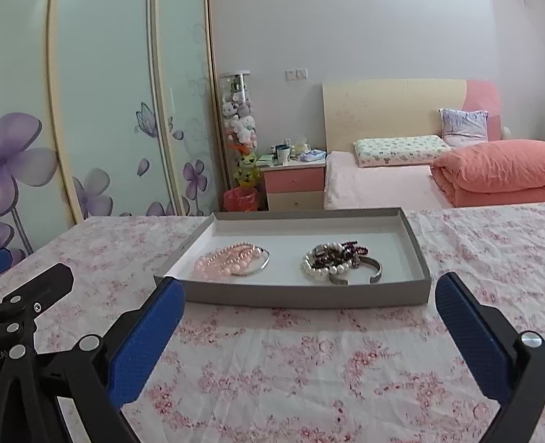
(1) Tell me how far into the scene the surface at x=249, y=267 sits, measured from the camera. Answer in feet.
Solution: 1.4 ft.
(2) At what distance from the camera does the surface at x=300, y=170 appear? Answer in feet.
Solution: 6.9 ft.
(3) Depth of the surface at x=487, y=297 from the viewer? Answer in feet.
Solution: 0.9 ft.
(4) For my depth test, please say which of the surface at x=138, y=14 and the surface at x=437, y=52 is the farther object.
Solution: The surface at x=437, y=52.
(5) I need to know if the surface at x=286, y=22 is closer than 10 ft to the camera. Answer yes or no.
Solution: Yes.
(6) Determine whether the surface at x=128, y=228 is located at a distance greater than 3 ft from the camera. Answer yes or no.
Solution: No.
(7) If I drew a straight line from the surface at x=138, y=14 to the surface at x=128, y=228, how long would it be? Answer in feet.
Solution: 4.5 ft.
